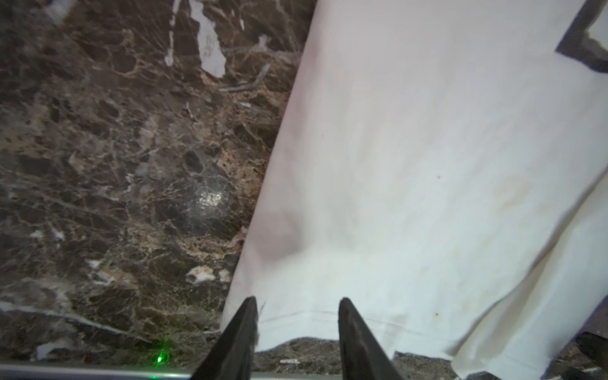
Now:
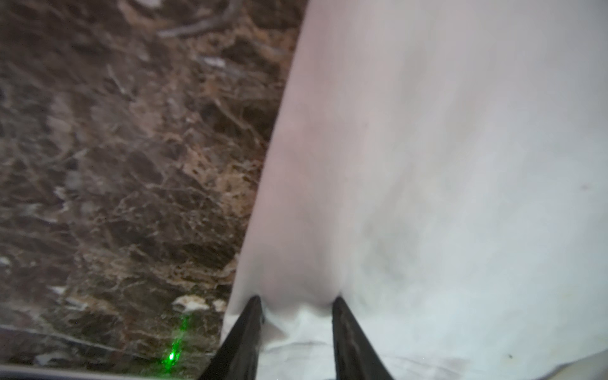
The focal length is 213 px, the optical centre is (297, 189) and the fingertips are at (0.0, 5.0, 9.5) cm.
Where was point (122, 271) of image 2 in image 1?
[154, 243]
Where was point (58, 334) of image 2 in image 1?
[73, 315]
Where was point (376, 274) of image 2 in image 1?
[335, 236]
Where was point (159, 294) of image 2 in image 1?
[177, 265]
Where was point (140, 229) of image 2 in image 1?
[178, 206]
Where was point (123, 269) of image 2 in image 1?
[155, 241]
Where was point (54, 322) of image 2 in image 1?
[76, 300]
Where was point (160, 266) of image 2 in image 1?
[185, 238]
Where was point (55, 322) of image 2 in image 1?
[76, 300]
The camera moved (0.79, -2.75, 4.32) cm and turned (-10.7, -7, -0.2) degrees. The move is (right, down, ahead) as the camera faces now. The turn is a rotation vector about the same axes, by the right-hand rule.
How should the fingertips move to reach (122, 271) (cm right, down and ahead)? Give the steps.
Same point in image 1: (154, 243)
Lens distortion: small
Without the rotation = (154, 243) rotated by (10.7, 7, 0.2) degrees = (192, 199)
Parallax in y = 199 - 271 = -72 px
Pixels from centre = 199 - 189 = 10 px
Depth = (focal length * move down - pixels from centre * move ahead) / parallax = (213 * (-2.75) - 10 * 4.32) / (-72) = (-585.75 - 43.2) / (-72) = -628.95 / (-72) = 8.7 cm
Right of the camera ~ -7.2 cm
Down from the camera ~ 3.2 cm
From the fingertips = (right, down, depth) - fingertips = (-7.2, 3.2, 8.7) - (0.0, 5.0, 9.5) = (-7.2, -1.8, -0.8) cm
Between the fingers? no
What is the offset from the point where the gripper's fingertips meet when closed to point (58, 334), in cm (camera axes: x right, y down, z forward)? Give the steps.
Same point in image 1: (73, 315)
Lens distortion: small
Without the rotation = (73, 315) rotated by (10.7, 7, 0.2) degrees = (136, 256)
Parallax in x = 136 - 58 = 78 px
Pixels from centre = 136 - 297 = -161 px
Depth = (focal length * move right - pixels from centre * move ahead) / parallax = (213 * 0.79 - (-161) * 4.32) / 78 = (168.27 - (-695.52)) / 78 = 863.79 / 78 = 11.1 cm
Right of the camera ~ -12.5 cm
Down from the camera ~ 7.1 cm
From the fingertips = (right, down, depth) - fingertips = (-12.5, 7.1, 11.1) - (0.0, 5.0, 9.5) = (-12.5, 2.1, 1.6) cm
Between the fingers? no
